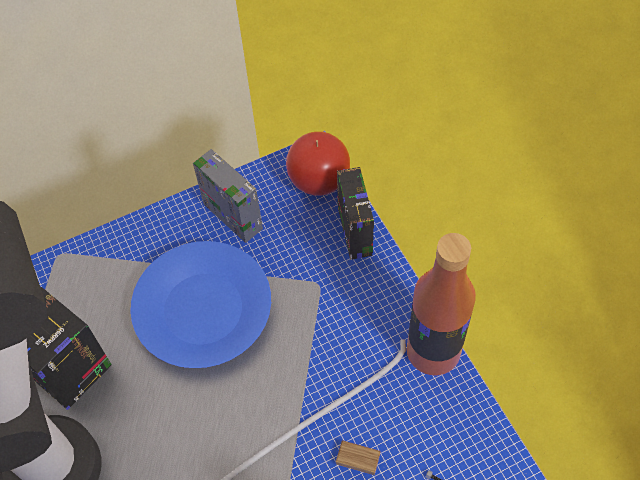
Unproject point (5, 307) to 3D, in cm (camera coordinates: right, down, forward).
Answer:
(-20.6, 4.4, 58.7)

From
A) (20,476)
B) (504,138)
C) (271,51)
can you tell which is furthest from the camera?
(271,51)

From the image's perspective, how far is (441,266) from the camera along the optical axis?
2.642 ft

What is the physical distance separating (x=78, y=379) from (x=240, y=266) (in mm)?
220

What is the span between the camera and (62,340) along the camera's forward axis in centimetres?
89.6

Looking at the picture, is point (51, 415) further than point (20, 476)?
Yes

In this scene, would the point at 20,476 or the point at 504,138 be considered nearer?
the point at 20,476

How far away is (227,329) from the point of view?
1.011 meters

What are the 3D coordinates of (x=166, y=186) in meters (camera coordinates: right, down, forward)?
(-0.281, -0.098, 1.644)

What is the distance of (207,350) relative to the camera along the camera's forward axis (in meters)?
0.993

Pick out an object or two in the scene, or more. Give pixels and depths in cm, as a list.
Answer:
- bottle [442,308]: 85.1 cm
- block [358,457]: 92.6 cm

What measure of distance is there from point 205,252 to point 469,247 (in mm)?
367

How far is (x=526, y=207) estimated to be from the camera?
1.795 metres

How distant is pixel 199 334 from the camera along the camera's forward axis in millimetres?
1009

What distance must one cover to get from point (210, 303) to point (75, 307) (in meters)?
0.157

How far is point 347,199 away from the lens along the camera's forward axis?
100.2 centimetres

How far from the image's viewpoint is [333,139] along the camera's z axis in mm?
1064

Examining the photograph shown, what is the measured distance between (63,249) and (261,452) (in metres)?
0.352
